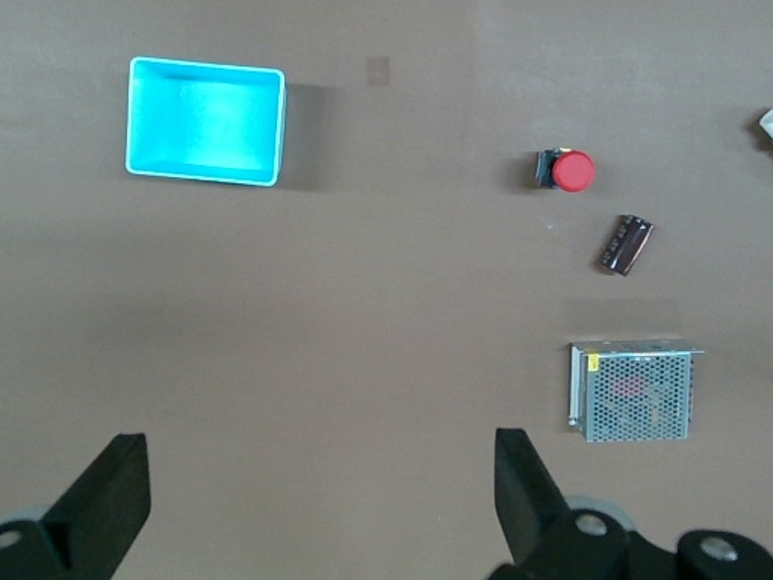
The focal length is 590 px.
Query: How much space is there between your fingertips and the button at (569, 171) in millimeters?
Result: The fingertips are 442 mm from the button at (569, 171).
